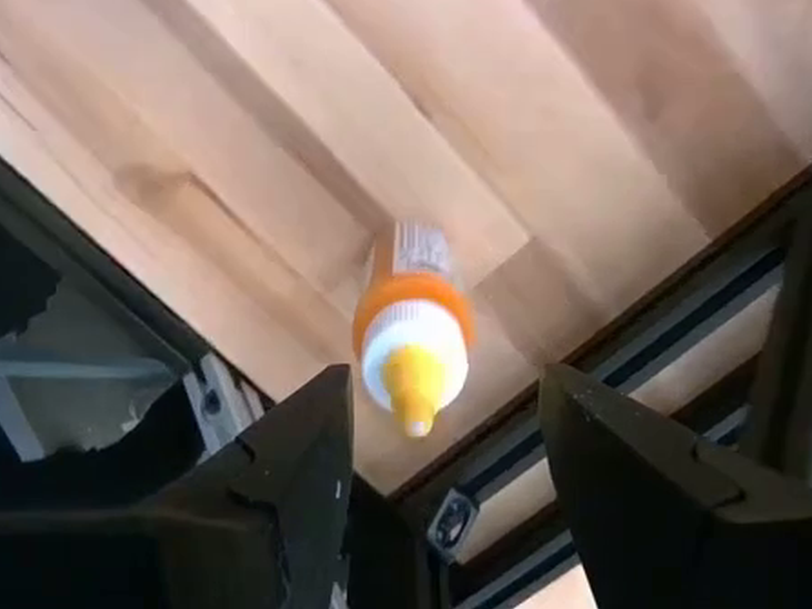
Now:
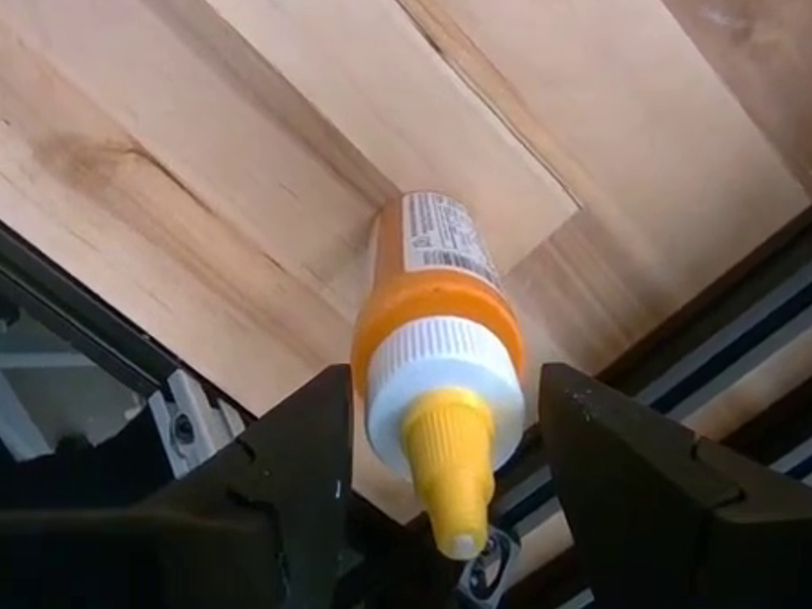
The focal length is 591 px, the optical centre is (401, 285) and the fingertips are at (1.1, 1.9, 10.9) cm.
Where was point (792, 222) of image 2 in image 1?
[696, 257]
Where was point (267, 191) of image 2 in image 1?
[289, 216]
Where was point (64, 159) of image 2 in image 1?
[135, 184]
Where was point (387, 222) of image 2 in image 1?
[382, 240]
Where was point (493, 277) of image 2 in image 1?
[460, 288]
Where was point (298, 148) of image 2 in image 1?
[316, 183]
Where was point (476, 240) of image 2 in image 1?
[449, 259]
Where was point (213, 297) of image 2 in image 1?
[242, 297]
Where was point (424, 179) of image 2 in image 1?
[412, 208]
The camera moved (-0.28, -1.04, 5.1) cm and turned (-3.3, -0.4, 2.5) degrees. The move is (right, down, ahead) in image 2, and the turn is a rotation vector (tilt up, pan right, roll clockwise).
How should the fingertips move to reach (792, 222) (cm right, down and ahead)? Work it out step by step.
Match in image 1: (696, 257)
Lens distortion: small
Corrected for the turn = (696, 257) rotated by (3.3, 0.4, -2.5) degrees = (700, 210)
Shift in x = 700 - 792 = -92 px
Pixels from centre = 700 - 401 = 299 px
Depth = (focal length * move right - pixels from centre * move ahead) / shift = (591 * (-0.28) - 299 * 5.1) / (-92) = (-165.48 - 1524.9) / (-92) = -1690.38 / (-92) = 18.4 cm
Right of the camera ~ 12.4 cm
Down from the camera ~ -2.0 cm
Offset = (right, down, depth) - fingertips = (12.4, -2.0, 18.4) - (1.1, 1.9, 10.9) = (11.3, -3.9, 7.5) cm
Between the fingers? no
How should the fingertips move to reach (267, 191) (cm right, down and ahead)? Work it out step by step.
Match in image 1: (289, 216)
Lens distortion: small
Corrected for the turn = (289, 216) rotated by (3.3, 0.4, -2.5) degrees = (289, 186)
Shift in x = 289 - 267 = 22 px
Pixels from centre = 289 - 401 = -112 px
Depth = (focal length * move right - pixels from centre * move ahead) / shift = (591 * (-0.28) - (-112) * 5.1) / 22 = (-165.48 - (-571.2)) / 22 = 405.72 / 22 = 18.4 cm
Right of the camera = (x - centre x) * depth / focal length = (267 - 401) * 18.4 / 591 = -4.2 cm
Down from the camera = (y - centre y) * depth / focal length = (191 - 285) * 18.4 / 591 = -2.9 cm
Offset = (right, down, depth) - fingertips = (-4.2, -2.9, 18.4) - (1.1, 1.9, 10.9) = (-5.3, -4.8, 7.5) cm
Between the fingers? no
